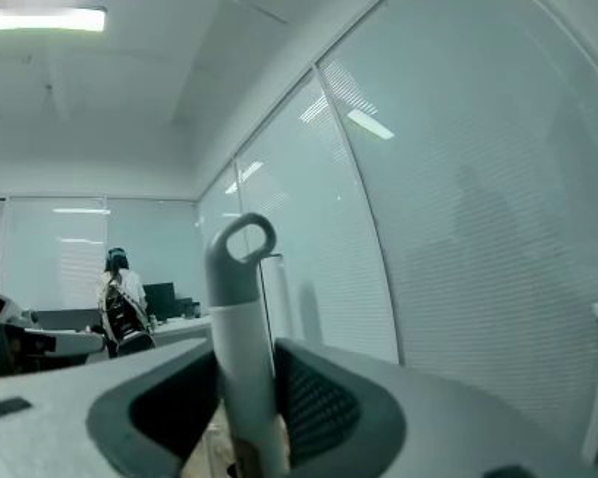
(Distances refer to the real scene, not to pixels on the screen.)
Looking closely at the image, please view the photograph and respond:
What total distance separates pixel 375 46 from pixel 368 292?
1.239 metres

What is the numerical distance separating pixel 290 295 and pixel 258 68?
6.067 feet

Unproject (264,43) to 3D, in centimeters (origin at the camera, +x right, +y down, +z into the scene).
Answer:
(-21.8, -164.8, 147.8)

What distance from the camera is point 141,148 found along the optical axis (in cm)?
223.8

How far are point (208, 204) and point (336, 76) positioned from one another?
1914mm

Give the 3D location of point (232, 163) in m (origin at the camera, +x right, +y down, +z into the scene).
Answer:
(-0.621, -0.727, 1.973)

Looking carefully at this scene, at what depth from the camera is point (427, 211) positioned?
86.7 cm

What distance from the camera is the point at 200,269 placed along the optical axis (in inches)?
98.80

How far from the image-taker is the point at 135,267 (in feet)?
6.560

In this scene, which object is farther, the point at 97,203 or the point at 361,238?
the point at 97,203

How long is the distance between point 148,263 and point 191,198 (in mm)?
982

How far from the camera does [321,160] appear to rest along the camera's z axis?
124.6cm

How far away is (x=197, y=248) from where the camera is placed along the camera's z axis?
2.537 m

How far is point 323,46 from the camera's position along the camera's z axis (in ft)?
3.657

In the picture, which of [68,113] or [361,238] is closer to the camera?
[361,238]

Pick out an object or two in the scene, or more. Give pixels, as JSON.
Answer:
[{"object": "upright white broom handle", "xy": [239, 314]}]

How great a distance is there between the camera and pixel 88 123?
177.4 centimetres

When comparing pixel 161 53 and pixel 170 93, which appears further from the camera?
pixel 170 93
